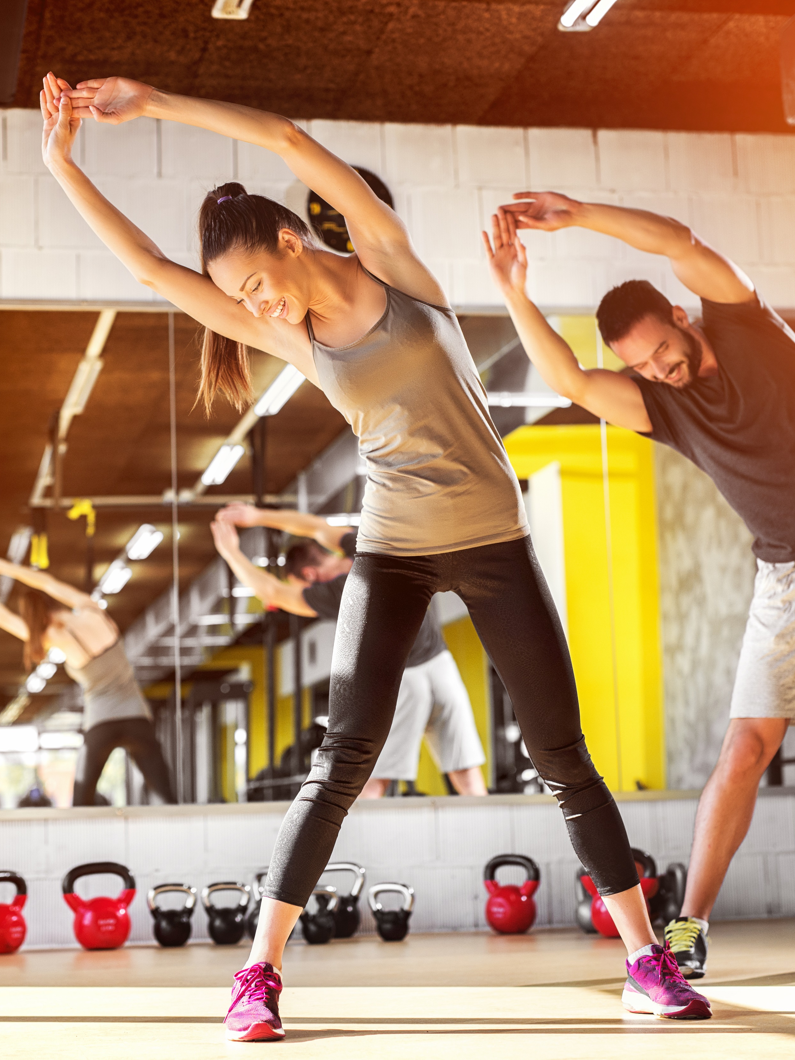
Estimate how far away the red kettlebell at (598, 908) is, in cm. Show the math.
Opposite edges: (577, 925), (653, 858)
True size: about 28.7 cm
Size in pixels = sqrt((653 - 577)^2 + (925 - 858)^2) = 101 px
Focal length: about 1450 px
Depth = focal length * true size / size in pixels = 1450 * 28.7 / 101 = 412.0 cm
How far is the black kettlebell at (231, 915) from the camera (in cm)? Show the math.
Opposite edges: (226, 881), (226, 945)
True size: about 19.1 cm
Size in pixels = 945 - 881 = 64 px
Depth = focal length * true size / size in pixels = 1450 * 19.1 / 64 = 432.7 cm
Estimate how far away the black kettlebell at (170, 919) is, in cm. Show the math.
Opposite edges: (172, 882), (172, 947)
True size: about 19.4 cm
Size in pixels = 947 - 882 = 65 px
Depth = focal length * true size / size in pixels = 1450 * 19.4 / 65 = 432.8 cm
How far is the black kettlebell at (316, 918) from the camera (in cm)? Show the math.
Opposite edges: (322, 886), (314, 944)
True size: about 17.4 cm
Size in pixels = sqrt((322 - 314)^2 + (944 - 886)^2) = 59 px
Depth = focal length * true size / size in pixels = 1450 * 17.4 / 59 = 427.6 cm
